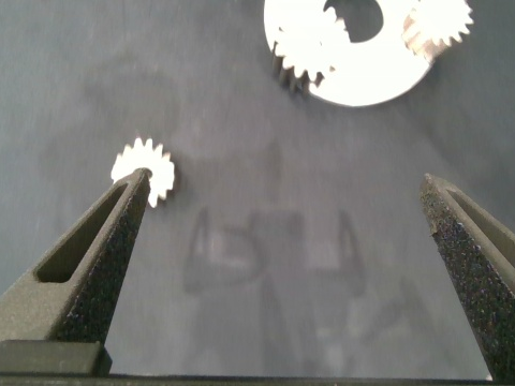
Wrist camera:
Query: Give your best guess for how wide the smaller gear at 309,38 is. Report lengths in cm. No need to be exact.
Result: My estimate is 6 cm.
